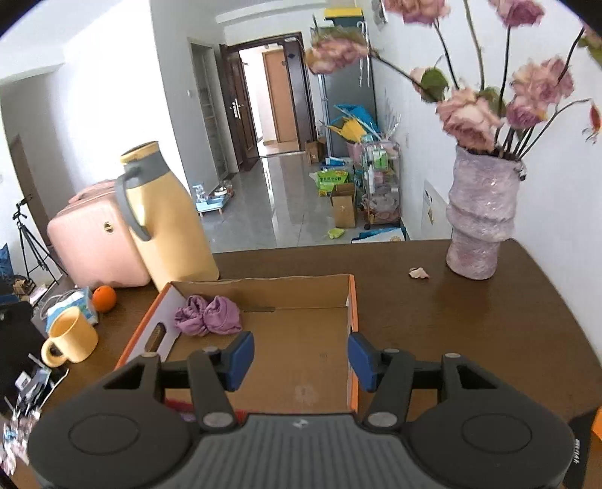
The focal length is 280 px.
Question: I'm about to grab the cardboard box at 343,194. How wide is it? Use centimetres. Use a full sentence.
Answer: The true width of the cardboard box at 343,194 is 17.0 cm.

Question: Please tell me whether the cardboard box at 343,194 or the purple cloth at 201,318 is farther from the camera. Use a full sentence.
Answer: Out of the cardboard box at 343,194 and the purple cloth at 201,318, the one further from the camera is the cardboard box.

